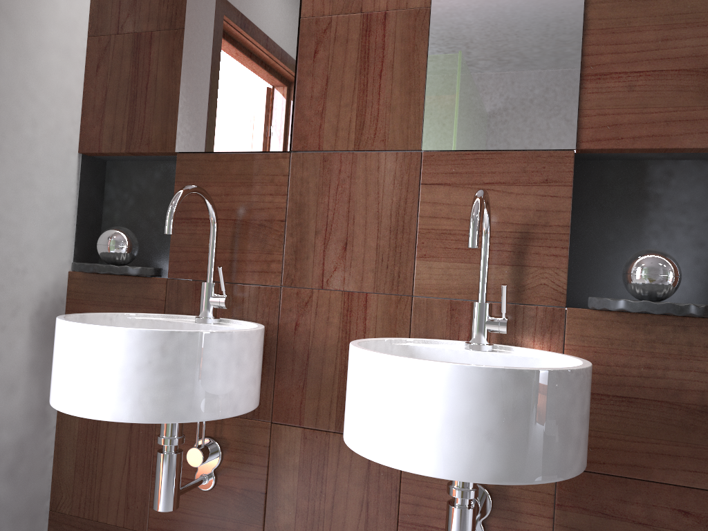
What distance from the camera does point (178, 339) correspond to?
1099 mm

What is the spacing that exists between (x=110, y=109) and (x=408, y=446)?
1226mm

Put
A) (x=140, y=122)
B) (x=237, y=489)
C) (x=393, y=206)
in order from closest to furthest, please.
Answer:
(x=393, y=206) < (x=237, y=489) < (x=140, y=122)

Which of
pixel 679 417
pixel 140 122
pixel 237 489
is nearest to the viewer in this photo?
pixel 679 417

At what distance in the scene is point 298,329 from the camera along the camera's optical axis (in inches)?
55.7

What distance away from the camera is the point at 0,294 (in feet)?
4.75

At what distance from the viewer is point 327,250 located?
1401 mm

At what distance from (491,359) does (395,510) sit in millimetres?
409

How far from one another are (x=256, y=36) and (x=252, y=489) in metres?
1.08

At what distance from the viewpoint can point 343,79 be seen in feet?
4.62

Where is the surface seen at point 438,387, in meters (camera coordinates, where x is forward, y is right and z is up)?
(0.89, 0.12, -0.18)

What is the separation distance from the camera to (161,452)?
1.31m

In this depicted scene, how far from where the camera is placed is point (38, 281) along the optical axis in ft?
5.08

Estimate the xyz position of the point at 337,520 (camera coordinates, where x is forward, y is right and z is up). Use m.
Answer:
(1.36, -0.04, -0.57)

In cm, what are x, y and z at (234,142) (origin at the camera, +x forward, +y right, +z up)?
(149, -29, 30)

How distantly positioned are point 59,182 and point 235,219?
19.8 inches

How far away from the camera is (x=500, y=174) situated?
1.28 meters

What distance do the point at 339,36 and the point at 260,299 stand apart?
64 cm

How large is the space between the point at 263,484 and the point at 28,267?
79 cm

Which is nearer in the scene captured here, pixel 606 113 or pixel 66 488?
pixel 606 113

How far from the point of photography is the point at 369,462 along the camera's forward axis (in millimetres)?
1345

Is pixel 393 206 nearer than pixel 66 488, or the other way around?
pixel 393 206

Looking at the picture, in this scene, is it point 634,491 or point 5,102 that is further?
point 5,102
